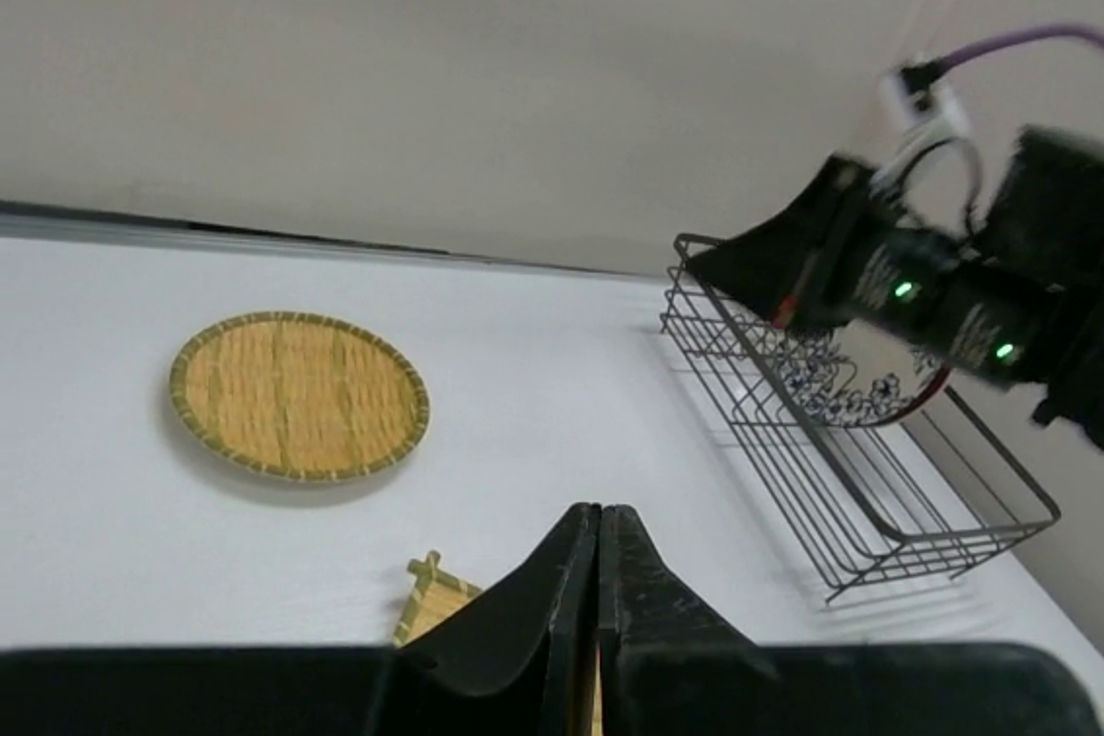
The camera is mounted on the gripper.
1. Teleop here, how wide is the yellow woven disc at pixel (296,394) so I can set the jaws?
approx. 6.8 in
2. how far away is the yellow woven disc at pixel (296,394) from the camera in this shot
approx. 22.0 in
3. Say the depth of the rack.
approx. 26.3 in
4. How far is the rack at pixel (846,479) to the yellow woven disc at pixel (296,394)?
approx. 17.9 in
